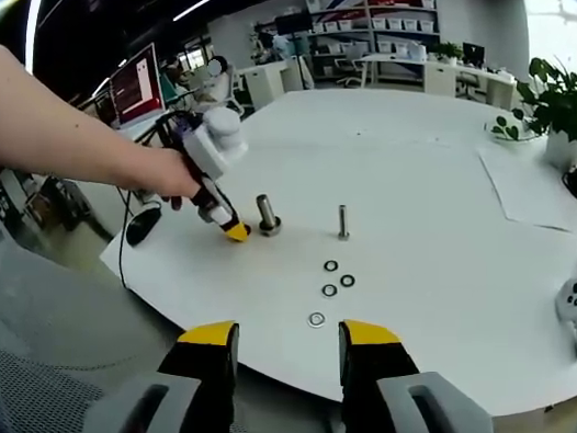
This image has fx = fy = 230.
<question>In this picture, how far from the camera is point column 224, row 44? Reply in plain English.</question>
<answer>Approximately 417.2 centimetres.</answer>
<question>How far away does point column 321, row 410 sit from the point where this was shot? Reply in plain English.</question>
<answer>I'd estimate 17.1 centimetres.</answer>
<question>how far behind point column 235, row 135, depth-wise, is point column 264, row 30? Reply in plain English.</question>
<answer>353.4 centimetres.</answer>
